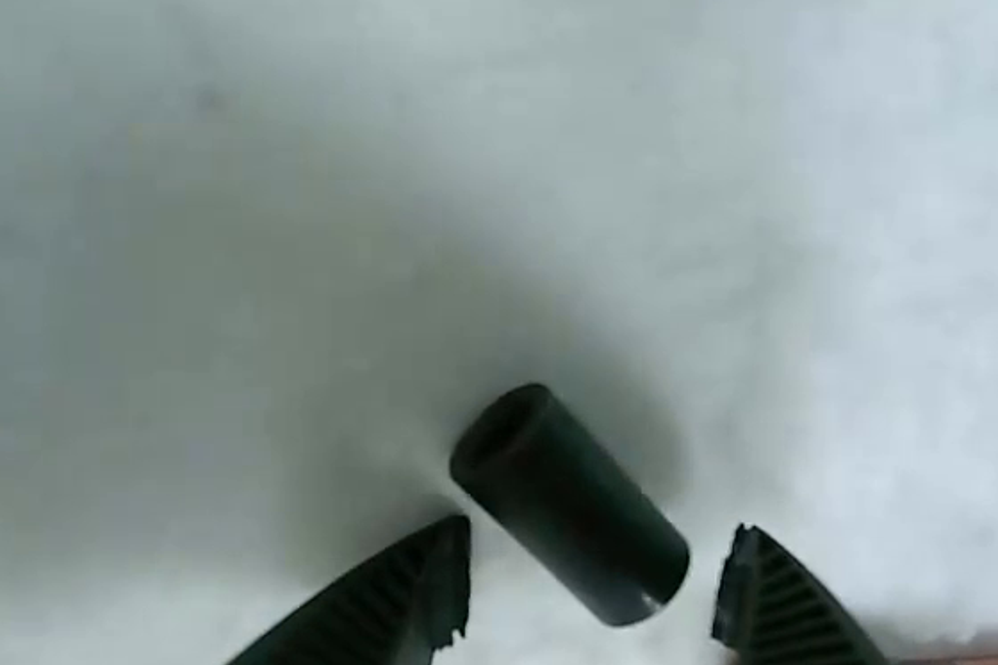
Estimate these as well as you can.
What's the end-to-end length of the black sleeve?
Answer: 4.3 centimetres
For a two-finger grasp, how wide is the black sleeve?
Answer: 2.0 centimetres
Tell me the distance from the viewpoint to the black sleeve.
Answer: 12.4 centimetres
